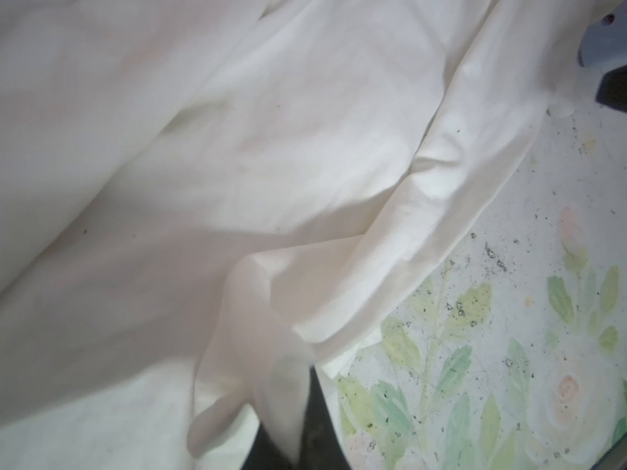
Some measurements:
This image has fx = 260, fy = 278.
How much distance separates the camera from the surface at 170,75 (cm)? Estimated at 10.5 centimetres.
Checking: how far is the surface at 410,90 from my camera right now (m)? The surface at 410,90 sits about 0.160 metres away.
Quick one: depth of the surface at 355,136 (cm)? About 14.5 centimetres from the camera.
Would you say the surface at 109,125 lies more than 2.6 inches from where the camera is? Yes.
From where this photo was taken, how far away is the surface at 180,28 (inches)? It's 4.2 inches away.
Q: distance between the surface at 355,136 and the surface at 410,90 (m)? Around 0.049 metres.
